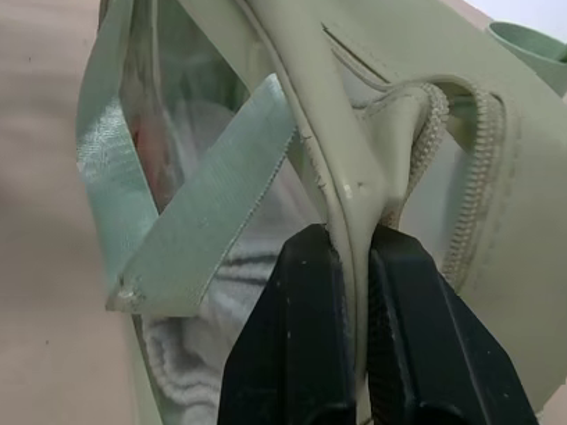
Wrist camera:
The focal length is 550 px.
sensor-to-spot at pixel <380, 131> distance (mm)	100
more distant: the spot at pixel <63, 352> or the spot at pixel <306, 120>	spot at pixel <63, 352>
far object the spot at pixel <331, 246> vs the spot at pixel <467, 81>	spot at pixel <467, 81>
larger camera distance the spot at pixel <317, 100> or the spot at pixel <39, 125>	spot at pixel <39, 125>
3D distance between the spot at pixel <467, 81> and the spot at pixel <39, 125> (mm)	281
